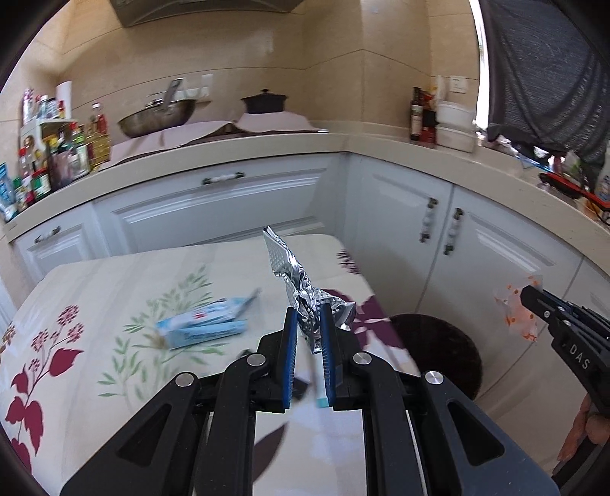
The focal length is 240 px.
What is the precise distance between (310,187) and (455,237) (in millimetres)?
463

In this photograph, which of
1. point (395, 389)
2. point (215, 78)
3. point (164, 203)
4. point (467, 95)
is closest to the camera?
point (395, 389)

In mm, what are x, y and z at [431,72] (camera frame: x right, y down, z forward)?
(598, -894, 755)

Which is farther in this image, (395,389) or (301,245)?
(301,245)

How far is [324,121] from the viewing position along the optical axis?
96.5cm

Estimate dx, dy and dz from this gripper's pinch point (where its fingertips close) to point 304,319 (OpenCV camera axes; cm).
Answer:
(-0.2, 0.1, 0.0)

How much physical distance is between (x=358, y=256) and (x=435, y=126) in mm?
647

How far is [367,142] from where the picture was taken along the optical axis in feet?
1.996

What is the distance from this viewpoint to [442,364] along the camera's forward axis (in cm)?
46.0

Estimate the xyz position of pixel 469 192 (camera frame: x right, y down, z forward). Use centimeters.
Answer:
(34.6, -13.7, 40.3)

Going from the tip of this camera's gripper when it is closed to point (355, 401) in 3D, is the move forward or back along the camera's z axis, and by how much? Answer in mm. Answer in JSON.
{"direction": "back", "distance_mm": 66}

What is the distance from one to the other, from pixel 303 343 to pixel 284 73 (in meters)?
1.263

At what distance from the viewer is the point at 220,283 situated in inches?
12.71

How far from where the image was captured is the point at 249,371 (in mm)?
69

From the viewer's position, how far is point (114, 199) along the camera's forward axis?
44.5 cm

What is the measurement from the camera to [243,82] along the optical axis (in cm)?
87.8

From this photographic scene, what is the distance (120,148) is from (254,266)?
64.5 cm

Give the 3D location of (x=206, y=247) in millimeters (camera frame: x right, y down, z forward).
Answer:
(-194, -16, 413)

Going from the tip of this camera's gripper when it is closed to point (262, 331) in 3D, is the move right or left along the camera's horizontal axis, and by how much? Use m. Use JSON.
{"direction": "left", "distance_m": 0.052}

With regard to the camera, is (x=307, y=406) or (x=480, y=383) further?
(x=480, y=383)

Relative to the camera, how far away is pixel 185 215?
0.577 m

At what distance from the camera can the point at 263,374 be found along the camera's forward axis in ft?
0.237

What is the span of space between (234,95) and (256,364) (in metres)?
1.208

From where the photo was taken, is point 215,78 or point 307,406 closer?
point 307,406

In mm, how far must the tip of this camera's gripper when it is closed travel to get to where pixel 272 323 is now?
146

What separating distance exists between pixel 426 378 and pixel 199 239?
2.218 ft

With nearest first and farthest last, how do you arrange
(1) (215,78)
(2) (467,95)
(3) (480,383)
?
(3) (480,383), (2) (467,95), (1) (215,78)
